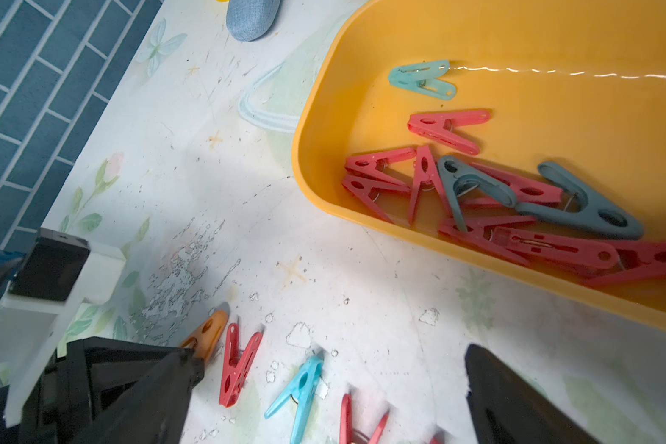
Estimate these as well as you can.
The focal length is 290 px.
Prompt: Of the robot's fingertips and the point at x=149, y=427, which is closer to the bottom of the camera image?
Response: the point at x=149, y=427

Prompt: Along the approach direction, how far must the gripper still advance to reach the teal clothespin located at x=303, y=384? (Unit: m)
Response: 0.067

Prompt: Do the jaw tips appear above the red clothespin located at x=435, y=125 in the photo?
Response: no

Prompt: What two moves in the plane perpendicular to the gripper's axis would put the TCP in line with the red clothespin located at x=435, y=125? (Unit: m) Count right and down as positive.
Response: +0.087, -0.037

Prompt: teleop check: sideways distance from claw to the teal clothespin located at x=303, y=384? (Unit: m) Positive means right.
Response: -0.013

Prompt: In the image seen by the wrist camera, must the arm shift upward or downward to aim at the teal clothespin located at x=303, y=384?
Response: down

